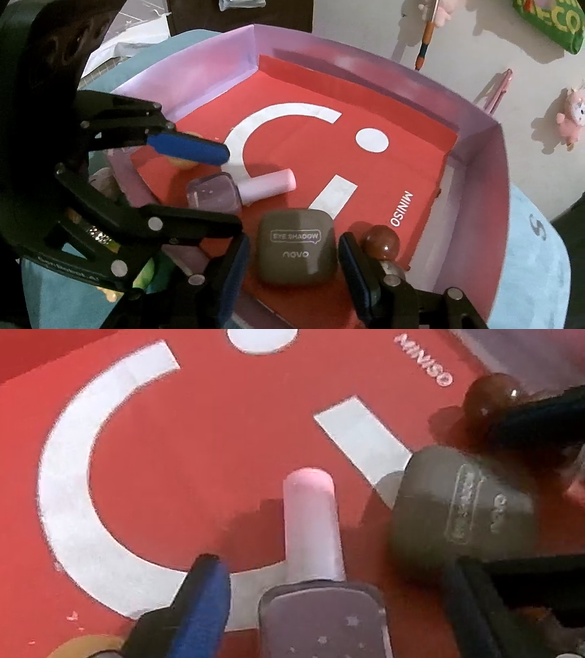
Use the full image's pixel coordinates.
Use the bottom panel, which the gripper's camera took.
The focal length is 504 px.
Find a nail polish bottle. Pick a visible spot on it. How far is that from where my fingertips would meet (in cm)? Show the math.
Where the fingertips would meet: pixel (333, 569), depth ≈ 13.1 cm
Nail polish bottle: pixel (325, 642), depth ≈ 11.8 cm
Ahead = object depth - fingertip depth = 11.8 - 13.1 = -1.3 cm
Right of the fingertips ≈ -0.2 cm
Down from the fingertips ≈ 1.6 cm
Straight-line distance = sqrt(ahead^2 + right^2 + down^2) = sqrt((-1.3)^2 + (-0.2)^2 + 1.6^2) = 2.1 cm
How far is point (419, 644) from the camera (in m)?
0.139
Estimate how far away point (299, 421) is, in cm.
19.5
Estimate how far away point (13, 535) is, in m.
0.147
